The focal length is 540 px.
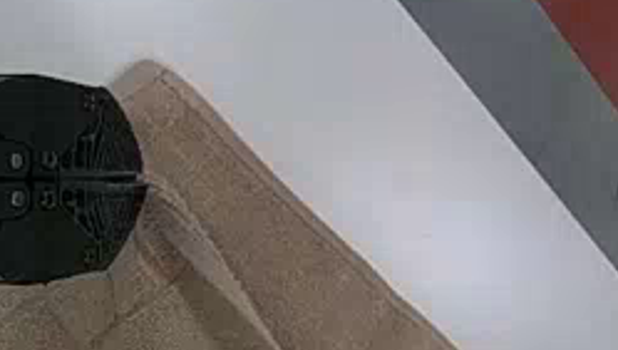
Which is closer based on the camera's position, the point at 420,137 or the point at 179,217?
the point at 179,217

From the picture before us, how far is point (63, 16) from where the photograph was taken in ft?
0.95

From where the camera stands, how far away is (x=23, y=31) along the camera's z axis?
27.7 cm

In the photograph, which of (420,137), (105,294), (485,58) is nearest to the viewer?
(105,294)

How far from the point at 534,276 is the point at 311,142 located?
226 millimetres

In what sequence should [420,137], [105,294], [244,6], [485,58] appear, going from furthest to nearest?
[485,58], [420,137], [244,6], [105,294]

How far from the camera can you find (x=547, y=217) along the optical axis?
457 millimetres

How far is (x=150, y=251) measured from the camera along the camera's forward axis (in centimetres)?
28.0

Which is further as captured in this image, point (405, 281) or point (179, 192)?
point (405, 281)

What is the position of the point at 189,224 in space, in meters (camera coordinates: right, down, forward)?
(-0.064, 0.027, 0.290)

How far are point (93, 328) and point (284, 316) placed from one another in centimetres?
10.3

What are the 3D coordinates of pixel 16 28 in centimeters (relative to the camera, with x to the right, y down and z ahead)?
(-14.9, -7.4, 27.6)

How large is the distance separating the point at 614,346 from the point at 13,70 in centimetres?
50.7

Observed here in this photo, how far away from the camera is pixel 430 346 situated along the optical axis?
359 millimetres

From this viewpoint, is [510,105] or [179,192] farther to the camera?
[510,105]

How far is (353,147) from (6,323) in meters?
0.23

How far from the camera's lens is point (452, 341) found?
37.4 centimetres

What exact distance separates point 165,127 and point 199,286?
0.09m

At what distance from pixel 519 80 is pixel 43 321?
183.3cm

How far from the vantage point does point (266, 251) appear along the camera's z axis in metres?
0.31

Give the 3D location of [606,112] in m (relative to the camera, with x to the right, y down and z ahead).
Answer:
(1.169, -0.244, 2.070)

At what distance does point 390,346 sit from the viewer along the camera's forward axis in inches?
13.49

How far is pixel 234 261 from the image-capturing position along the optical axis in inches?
11.94
